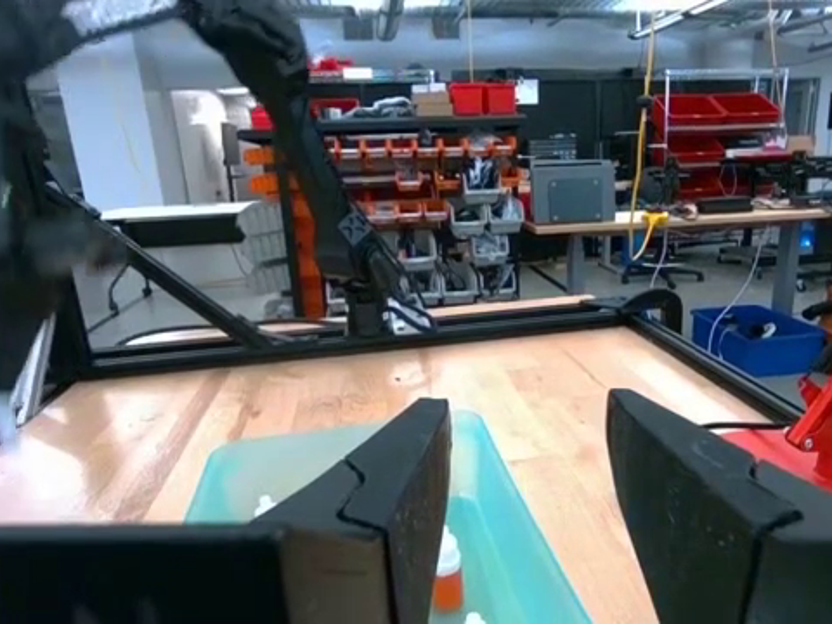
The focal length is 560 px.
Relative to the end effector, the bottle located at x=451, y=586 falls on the left.
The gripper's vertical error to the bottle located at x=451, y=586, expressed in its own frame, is 199mm down.
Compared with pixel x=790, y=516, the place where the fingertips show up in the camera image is higher.
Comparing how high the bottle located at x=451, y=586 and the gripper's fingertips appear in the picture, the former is lower.
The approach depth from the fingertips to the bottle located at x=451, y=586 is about 145mm.
